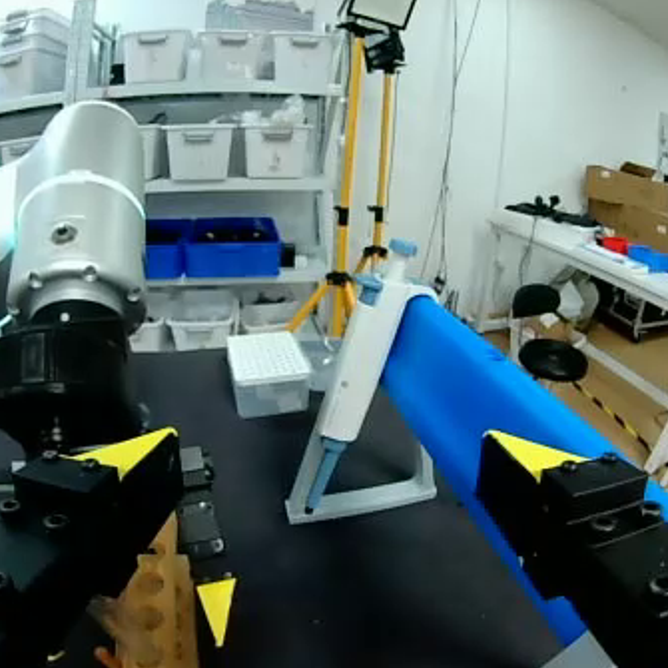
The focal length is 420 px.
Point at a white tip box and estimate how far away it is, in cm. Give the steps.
Pixel: (264, 369)
Edge pixels: (231, 379), (310, 367)
Apparent size = √((310 - 231)² + (379 - 367)²) = 80 px
Real size ≈ 10.8 cm
Distance from the camera = focal length × real size / apparent size = 420 × 10.8 / 80 = 56.7 cm
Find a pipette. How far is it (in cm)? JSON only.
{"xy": [353, 369], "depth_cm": 27.1}
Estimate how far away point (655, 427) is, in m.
1.594
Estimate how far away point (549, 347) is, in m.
1.661
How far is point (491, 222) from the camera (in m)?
2.340
